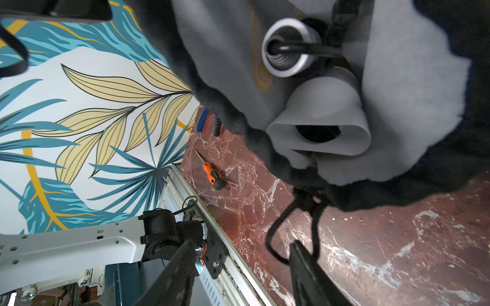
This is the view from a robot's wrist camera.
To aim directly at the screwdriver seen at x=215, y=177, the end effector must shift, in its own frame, down.
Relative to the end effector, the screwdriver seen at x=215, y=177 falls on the left.
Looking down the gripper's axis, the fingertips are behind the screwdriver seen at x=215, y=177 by 27 cm.
